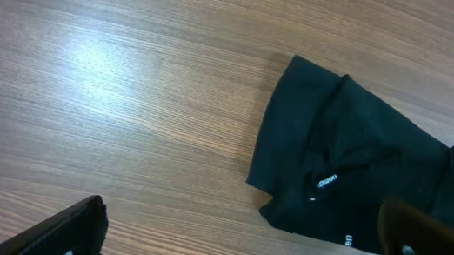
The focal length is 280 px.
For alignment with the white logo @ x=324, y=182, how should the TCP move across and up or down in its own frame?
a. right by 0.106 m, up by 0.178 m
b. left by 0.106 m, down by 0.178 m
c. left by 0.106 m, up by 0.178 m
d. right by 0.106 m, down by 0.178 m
d.

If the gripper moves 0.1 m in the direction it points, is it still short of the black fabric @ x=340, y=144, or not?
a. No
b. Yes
b.

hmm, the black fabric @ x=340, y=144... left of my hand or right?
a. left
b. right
b.

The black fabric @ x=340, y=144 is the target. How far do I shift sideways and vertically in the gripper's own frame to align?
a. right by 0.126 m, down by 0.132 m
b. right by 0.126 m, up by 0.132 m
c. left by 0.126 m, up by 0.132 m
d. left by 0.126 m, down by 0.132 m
a.

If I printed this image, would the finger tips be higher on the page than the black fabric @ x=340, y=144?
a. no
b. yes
a.

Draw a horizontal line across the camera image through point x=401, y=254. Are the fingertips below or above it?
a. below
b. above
b.

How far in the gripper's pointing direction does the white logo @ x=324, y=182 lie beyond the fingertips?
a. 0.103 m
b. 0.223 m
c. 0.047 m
b.

